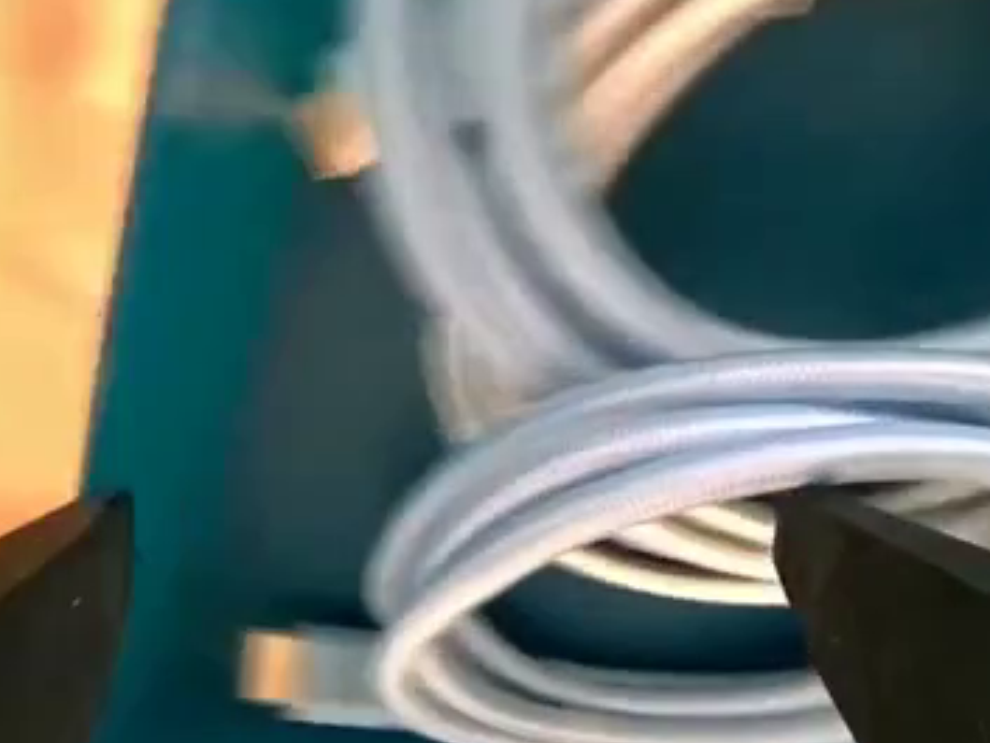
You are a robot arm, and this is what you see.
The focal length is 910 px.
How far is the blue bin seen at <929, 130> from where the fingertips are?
3.7 inches
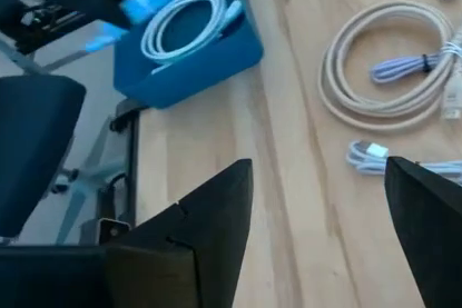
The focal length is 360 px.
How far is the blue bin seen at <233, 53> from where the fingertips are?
13.2 inches
